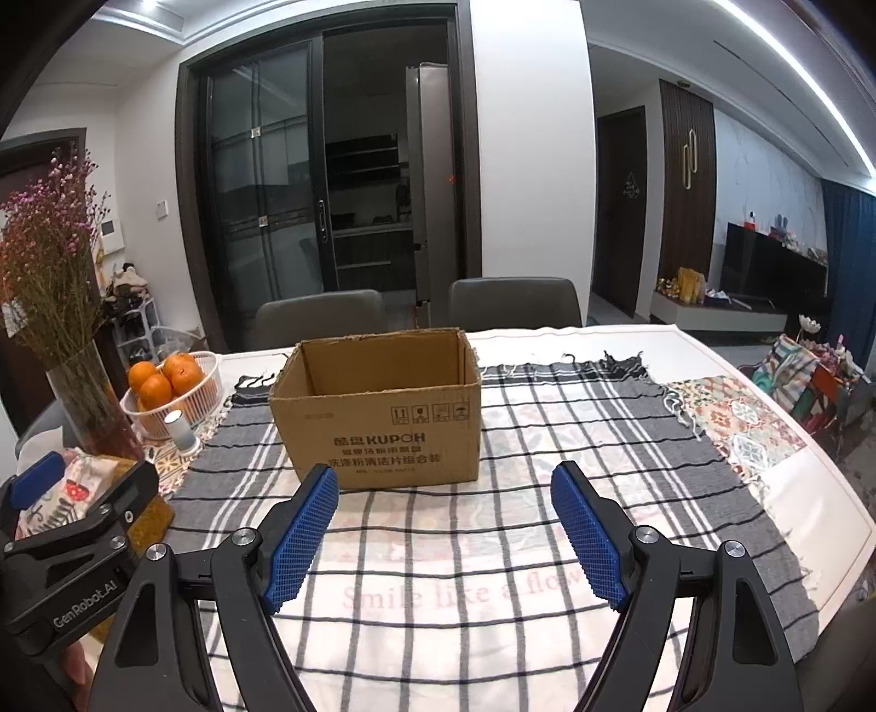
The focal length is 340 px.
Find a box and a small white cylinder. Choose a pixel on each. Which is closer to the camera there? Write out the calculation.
Box: at (387, 409), depth ≈ 34.6 cm
Small white cylinder: at (186, 441), depth ≈ 45.6 cm
Comparison: 34.6 < 45.6
Answer: box
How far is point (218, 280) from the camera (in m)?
1.57
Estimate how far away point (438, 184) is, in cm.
155.6
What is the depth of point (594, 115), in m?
1.18
